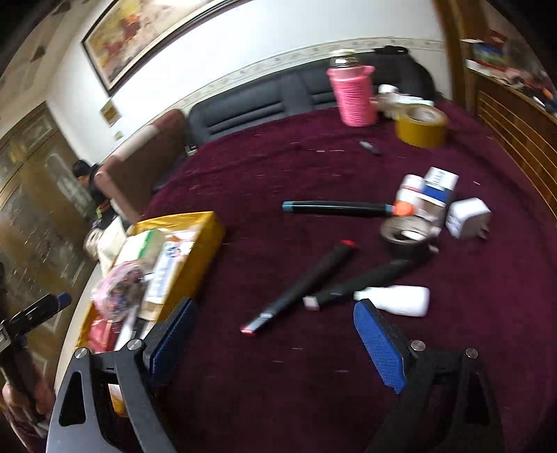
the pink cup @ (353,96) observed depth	14.0 inches.
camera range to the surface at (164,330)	3.1 inches.
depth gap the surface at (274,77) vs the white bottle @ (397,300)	39.0 inches.
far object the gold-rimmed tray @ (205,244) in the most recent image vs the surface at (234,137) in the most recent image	The surface at (234,137) in the most recent image.
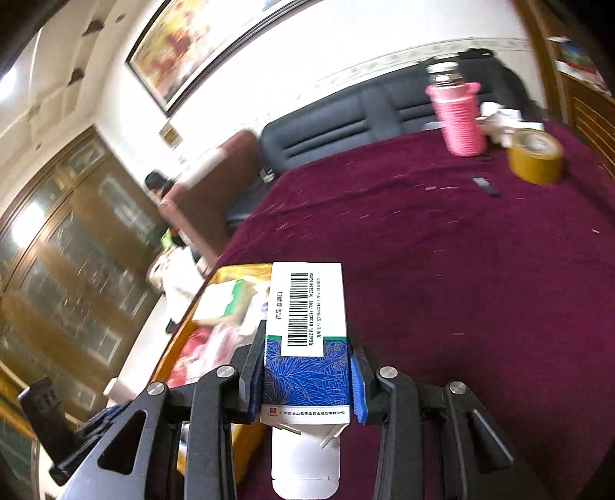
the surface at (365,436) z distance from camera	6.7 inches.
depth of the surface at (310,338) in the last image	3.6 inches.
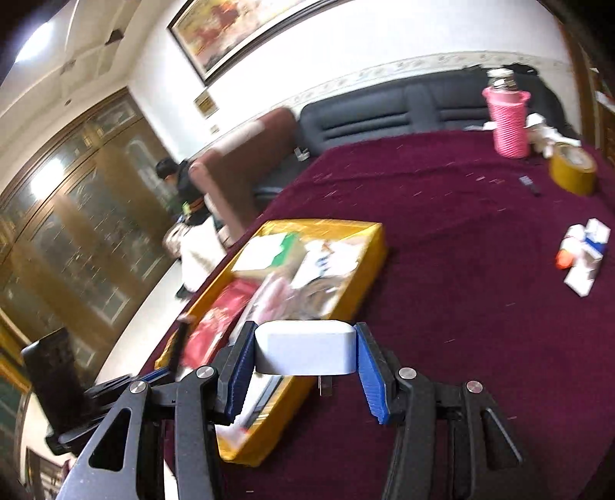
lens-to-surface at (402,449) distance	1.7 inches.
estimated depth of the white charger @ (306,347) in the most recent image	4.1 inches.
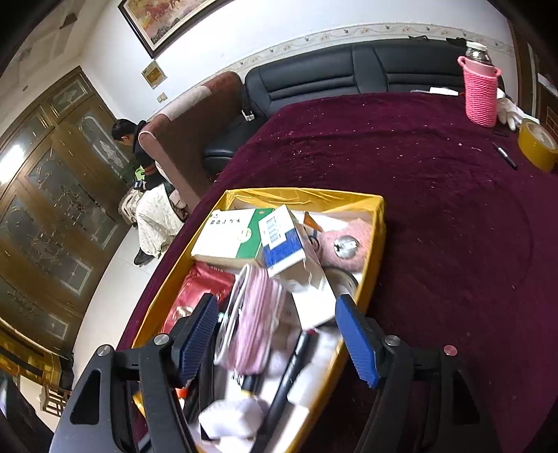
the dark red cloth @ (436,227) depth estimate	7.6 inches.
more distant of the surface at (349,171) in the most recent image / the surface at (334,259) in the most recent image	The surface at (349,171) in the most recent image.
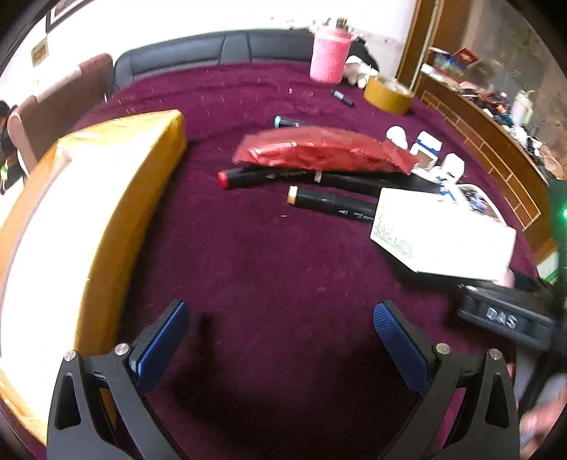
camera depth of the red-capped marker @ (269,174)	7.2 inches.
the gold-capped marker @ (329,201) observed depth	6.7 inches.
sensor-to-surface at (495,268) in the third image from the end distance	8.2 inches.
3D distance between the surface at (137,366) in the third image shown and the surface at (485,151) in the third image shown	103.9 inches.
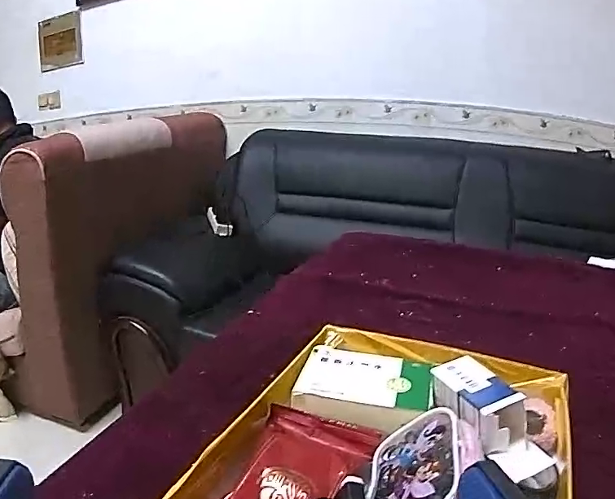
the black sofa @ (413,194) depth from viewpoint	64.8 inches.
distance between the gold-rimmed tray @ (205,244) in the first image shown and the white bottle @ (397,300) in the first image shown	9.8 inches.
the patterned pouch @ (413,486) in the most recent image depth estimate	10.3 inches.
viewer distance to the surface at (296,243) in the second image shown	17.1 inches.
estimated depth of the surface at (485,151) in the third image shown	13.8 inches.
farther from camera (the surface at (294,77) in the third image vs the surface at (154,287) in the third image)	The surface at (154,287) in the third image.
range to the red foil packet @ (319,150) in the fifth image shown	6.4 inches.
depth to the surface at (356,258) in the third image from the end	7.5 inches.
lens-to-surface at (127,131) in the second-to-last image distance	6.9 inches.
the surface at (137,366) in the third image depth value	65.4 inches.
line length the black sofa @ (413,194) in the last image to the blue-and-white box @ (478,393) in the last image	54.2 inches.
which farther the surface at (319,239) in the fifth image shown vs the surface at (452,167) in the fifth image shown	The surface at (452,167) in the fifth image shown.
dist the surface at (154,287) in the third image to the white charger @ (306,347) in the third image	129.0 inches.
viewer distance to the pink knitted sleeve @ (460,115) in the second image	11.4 inches.
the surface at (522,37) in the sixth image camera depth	63.8 inches.
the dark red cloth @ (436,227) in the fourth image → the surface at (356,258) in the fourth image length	4.4 inches.
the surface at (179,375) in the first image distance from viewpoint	7.8 inches.
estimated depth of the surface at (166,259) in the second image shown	85.7 inches.
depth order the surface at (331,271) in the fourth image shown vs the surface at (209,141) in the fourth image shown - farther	The surface at (209,141) in the fourth image shown.
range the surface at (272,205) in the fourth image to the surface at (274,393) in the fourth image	9.1 inches.
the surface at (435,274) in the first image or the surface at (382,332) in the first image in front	The surface at (382,332) in the first image.
